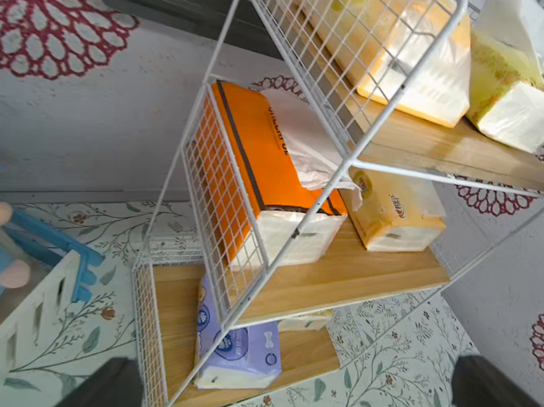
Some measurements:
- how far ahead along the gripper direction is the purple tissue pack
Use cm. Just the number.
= 22.5
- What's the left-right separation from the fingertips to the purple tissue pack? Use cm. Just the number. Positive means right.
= -7.5
